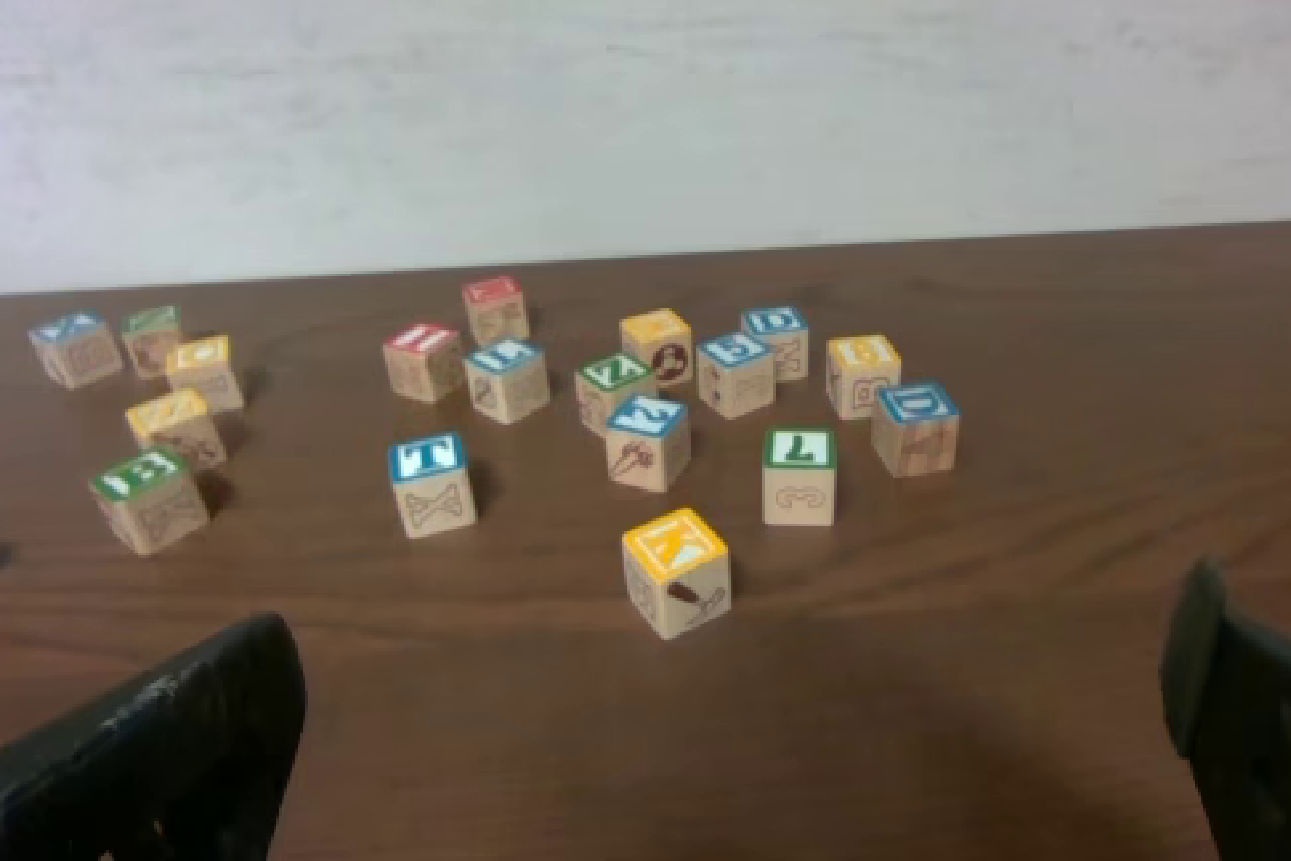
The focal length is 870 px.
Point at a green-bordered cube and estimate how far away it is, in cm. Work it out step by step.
Position in the image: (800, 450)
Edge pixels: (799, 429), (799, 524)
Apparent size = 524 - 429 = 95 px
Real size: about 4.0 cm
Depth = focal length * real size / apparent size = 870 * 4.0 / 95 = 36.6 cm
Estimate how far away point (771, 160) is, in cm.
59.7
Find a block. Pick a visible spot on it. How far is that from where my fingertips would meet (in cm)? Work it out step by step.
Where the fingertips would meet: pixel (723, 696), depth: about 9.5 cm
Block: pixel (670, 551), depth: about 31.1 cm
Ahead = object depth - fingertip depth = 31.1 - 9.5 = 21.6 cm
Right of the fingertips: about -1.9 cm
Down from the fingertips: about 2.7 cm
Straight-line distance = sqrt(ahead^2 + right^2 + down^2) = sqrt(21.6^2 + (-1.9)^2 + 2.7^2) = 21.9 cm
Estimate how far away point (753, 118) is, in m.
0.581
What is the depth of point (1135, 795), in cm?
25.6
